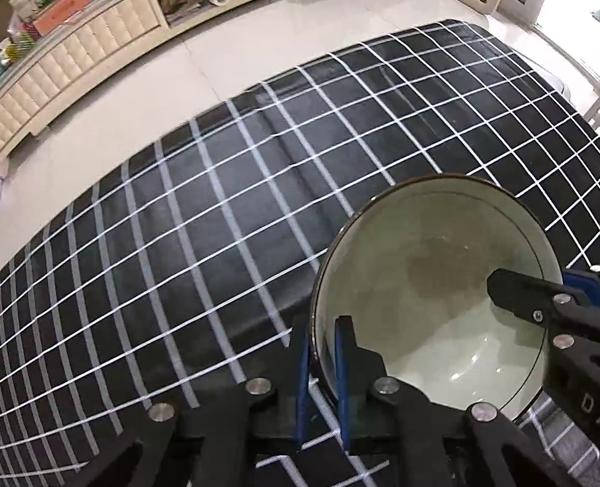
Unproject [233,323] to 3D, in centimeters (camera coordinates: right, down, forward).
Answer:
(-5.8, 6.9, 26.3)

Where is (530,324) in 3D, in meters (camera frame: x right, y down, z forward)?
(0.100, 0.036, 0.107)

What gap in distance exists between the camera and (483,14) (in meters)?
1.05

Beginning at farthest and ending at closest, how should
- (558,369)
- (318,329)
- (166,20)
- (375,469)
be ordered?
(166,20) → (375,469) → (318,329) → (558,369)

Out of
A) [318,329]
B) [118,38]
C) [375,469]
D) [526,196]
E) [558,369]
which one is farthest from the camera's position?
[118,38]

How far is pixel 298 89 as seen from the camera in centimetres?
34.9

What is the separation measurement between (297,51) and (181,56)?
1.672 ft

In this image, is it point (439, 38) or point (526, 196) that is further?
point (439, 38)

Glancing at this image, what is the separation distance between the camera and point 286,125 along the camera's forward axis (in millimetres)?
330

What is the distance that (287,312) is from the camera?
260 mm

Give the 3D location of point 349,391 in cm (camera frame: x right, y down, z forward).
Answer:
(1.3, 4.0, 7.8)

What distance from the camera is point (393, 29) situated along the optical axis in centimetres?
102.1

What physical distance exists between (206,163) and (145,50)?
1256 mm

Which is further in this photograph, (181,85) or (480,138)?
(181,85)

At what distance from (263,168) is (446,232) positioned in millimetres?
219

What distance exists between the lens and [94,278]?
29.8 centimetres

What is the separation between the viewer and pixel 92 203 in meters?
0.33

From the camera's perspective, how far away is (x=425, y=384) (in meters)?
0.13

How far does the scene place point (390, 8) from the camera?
3.553 ft

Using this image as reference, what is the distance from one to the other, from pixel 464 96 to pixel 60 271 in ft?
1.78

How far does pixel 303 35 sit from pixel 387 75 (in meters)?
0.94

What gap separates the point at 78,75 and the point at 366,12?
1304 millimetres
